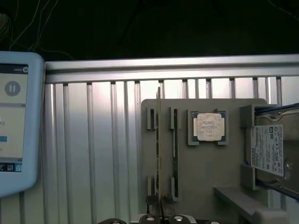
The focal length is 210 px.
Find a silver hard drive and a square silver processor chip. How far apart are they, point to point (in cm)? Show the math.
Silver hard drive: at (281, 149), depth ≈ 24.6 cm
Square silver processor chip: at (209, 127), depth ≈ 32.5 cm
Gap in the image plane ≈ 6.7 cm
Depth gap = 32.5 − 24.6 = 7.9 cm
Straight-line distance = √(gap in the image plane² + depth gap²) = √(6.7² + 7.9²) = 10.4 cm
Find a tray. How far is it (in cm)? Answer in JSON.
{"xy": [214, 175], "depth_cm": 33.8}
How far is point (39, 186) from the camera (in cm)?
34.4
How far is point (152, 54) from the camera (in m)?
1.147
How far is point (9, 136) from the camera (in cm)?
31.1
